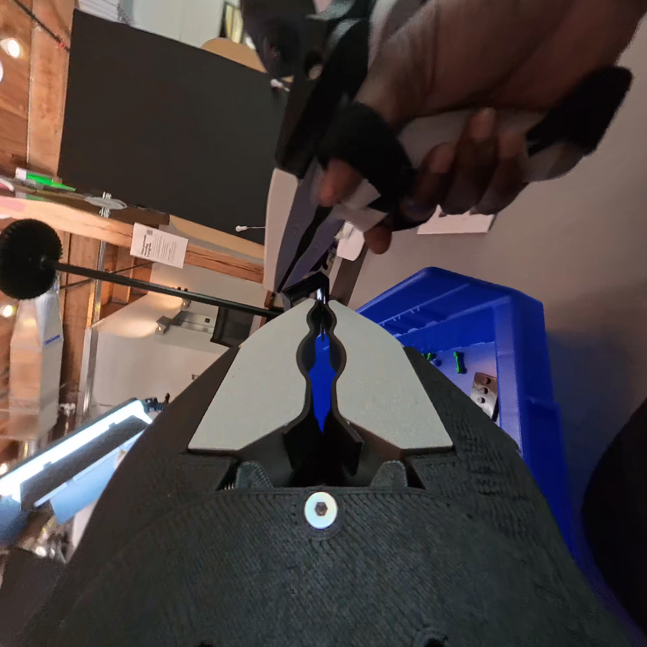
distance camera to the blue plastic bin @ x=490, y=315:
18.6 cm
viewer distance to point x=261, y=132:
49.6 cm
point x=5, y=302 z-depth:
279.1 cm
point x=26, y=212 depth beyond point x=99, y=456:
145.3 cm
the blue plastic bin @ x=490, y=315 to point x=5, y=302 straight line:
427.9 cm
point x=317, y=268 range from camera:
16.7 cm
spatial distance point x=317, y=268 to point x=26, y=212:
303.3 cm
